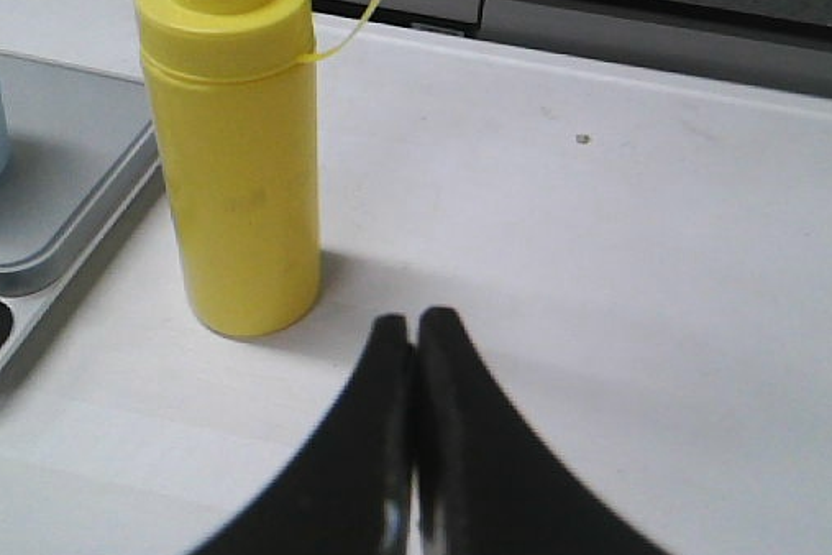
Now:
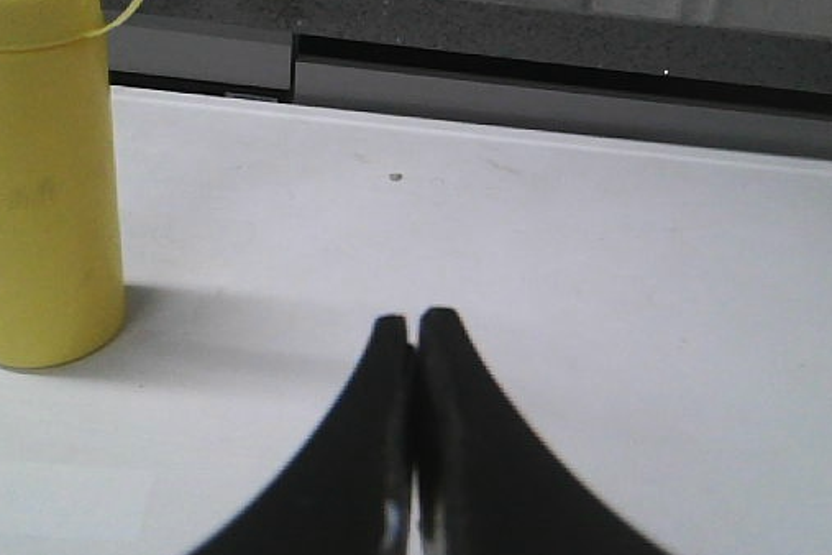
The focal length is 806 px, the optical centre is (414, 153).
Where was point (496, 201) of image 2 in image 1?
[691, 175]
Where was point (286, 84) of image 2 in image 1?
[473, 17]
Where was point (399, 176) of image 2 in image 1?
[587, 138]
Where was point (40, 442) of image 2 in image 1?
[246, 414]
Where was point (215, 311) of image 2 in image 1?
[401, 286]
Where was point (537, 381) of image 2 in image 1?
[724, 404]
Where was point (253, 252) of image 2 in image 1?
[437, 220]
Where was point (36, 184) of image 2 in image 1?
[249, 198]
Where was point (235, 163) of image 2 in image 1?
[420, 111]
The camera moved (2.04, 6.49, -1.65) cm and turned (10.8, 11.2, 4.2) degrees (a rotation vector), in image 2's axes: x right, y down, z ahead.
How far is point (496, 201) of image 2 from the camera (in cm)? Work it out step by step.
In image 1: (691, 175)
Lens distortion: small
With the camera's turn undone = (691, 175) rotated by (-10.8, -11.2, -4.2) degrees = (534, 311)
Parallax in y = 311 - 201 = 110 px
Pixels from centre = 311 - 153 = 158 px
Depth = (focal length × move down - pixels from centre × move ahead) / parallax = (806 × 6.49 - 158 × (-1.65)) / 110 = (5230.94 - (-260.7)) / 110 = 5491.64 / 110 = 49.9 cm
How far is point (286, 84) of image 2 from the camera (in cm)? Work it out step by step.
In image 1: (473, 17)
Lens distortion: small
With the camera's turn undone = (473, 17) rotated by (-10.8, -11.2, -4.2) degrees = (310, 172)
Parallax in y = 172 - 84 = 88 px
Pixels from centre = 172 - 153 = 19 px
Depth = (focal length × move down - pixels from centre × move ahead) / parallax = (806 × 6.49 - 19 × (-1.65)) / 88 = (5230.94 - (-31.35)) / 88 = 5262.29 / 88 = 59.8 cm
